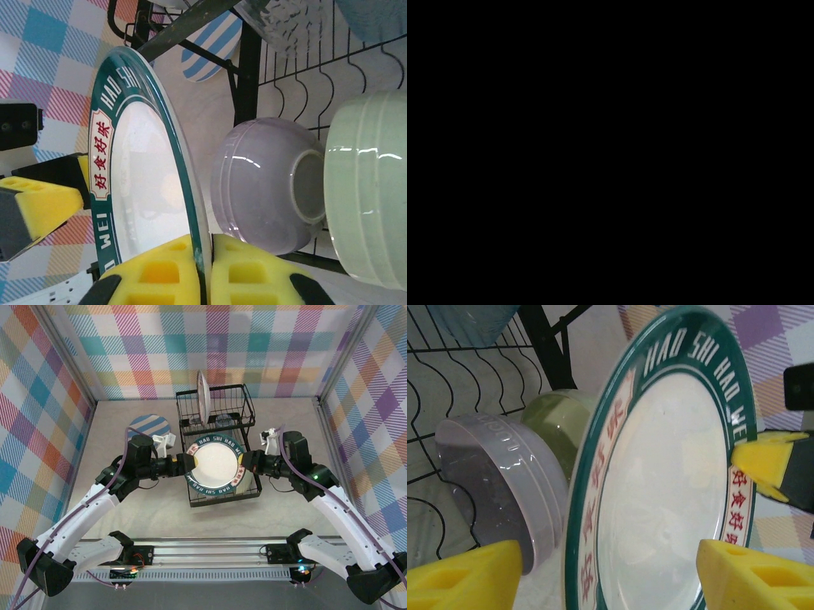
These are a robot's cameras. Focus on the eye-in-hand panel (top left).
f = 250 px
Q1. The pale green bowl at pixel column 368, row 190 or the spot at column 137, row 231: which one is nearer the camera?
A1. pale green bowl at pixel column 368, row 190

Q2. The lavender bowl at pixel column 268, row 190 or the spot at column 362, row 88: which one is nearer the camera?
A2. lavender bowl at pixel column 268, row 190

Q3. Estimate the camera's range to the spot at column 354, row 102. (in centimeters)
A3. 18.4

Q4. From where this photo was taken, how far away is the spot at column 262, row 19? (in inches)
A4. 12.4

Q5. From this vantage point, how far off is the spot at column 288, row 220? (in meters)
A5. 0.228

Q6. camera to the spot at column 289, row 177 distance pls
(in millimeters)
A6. 227

